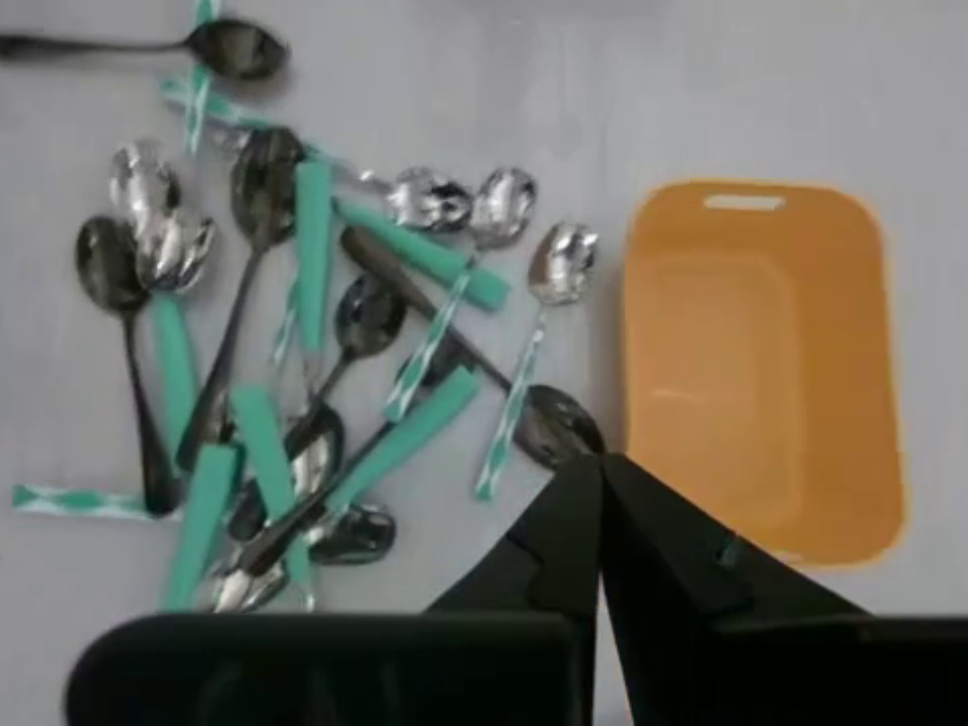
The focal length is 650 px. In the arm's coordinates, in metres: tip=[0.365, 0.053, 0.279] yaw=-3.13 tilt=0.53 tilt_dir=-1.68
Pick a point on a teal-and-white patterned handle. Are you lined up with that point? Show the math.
Teal-and-white patterned handle: pixel (499, 452)
Going straight down, the gripper lands at: (513, 476)
Gap right in the image ≈ -0.009 m
Gap up in the image ≈ 0.013 m
Image right, in the arm's axes = (cos(yaw), sin(yaw)) = (cos(-3.13), sin(-3.13)) = (-1.000, -0.012)
Image up, in the arm's axes = (-sin(yaw), cos(yaw)) = (0.012, -1.000)
Move = gap right · image right + gap up · image up = -0.009 · (-1.000, -0.012) + 0.013 · (0.012, -1.000) = (0.009, -0.013) m
Target = tip + move = (0.365, 0.053) + (0.009, -0.013) = (0.374, 0.040) m
Distance to move = √(0.009² + (-0.013)²) = 0.016 m
Lined up (within 0.02 m)? 0.016 < 0.02, so yes
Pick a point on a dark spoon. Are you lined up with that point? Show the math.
Dark spoon: pixel (243, 53)
Going straight down, the gripper lands at: (513, 476)
Gap right in the image ≈ -0.167 m
Gap up in the image ≈ 0.249 m
Image right, in the arm's axes = (cos(yaw), sin(yaw)) = (cos(-3.13), sin(-3.13)) = (-1.000, -0.012)
Image up, in the arm's axes = (-sin(yaw), cos(yaw)) = (0.012, -1.000)
Move = gap right · image right + gap up · image up = -0.167 · (-1.000, -0.012) + 0.249 · (0.012, -1.000) = (0.170, -0.247) m
Target = tip + move = (0.365, 0.053) + (0.170, -0.247) = (0.535, -0.194) m
Distance to move = √(0.170² + (-0.247)²) = 0.300 m
Lined up (within 0.02 m)? 0.300 ≥ 0.02, so no
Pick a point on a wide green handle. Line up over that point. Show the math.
Wide green handle: pixel (422, 253)
Going straight down, the gripper lands at: (513, 476)
Gap right in the image ≈ -0.056 m
Gap up in the image ≈ 0.132 m
Image right, in the arm's axes = (cos(yaw), sin(yaw)) = (cos(-3.13), sin(-3.13)) = (-1.000, -0.012)
Image up, in the arm's axes = (-sin(yaw), cos(yaw)) = (0.012, -1.000)
Move = gap right · image right + gap up · image up = -0.056 · (-1.000, -0.012) + 0.132 · (0.012, -1.000) = (0.058, -0.131) m
Target = tip + move = (0.365, 0.053) + (0.058, -0.131) = (0.423, -0.078) m
Distance to move = √(0.058² + (-0.131)²) = 0.143 m
Lined up already (within 0.02 m)? 0.143 ≥ 0.02, so no
